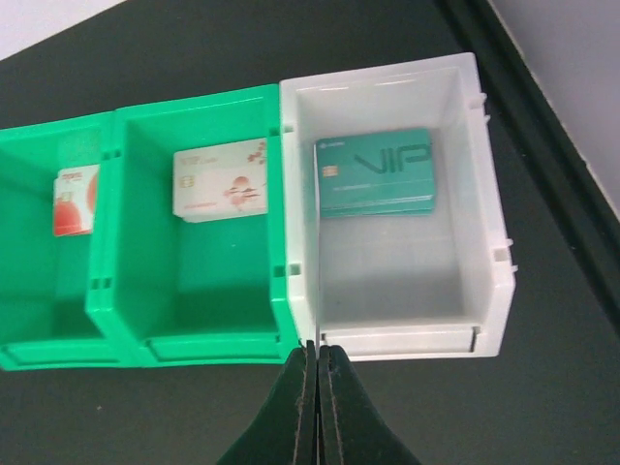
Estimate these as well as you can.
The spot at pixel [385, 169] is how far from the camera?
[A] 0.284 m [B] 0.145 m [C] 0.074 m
[A] 0.284 m
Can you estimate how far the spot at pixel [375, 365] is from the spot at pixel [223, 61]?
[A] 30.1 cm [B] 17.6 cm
[A] 30.1 cm
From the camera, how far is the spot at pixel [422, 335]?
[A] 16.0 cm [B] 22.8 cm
[B] 22.8 cm
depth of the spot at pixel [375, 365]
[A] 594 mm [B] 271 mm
[B] 271 mm
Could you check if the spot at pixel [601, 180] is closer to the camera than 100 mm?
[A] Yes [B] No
[B] No
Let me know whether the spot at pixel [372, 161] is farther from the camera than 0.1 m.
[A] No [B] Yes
[B] Yes
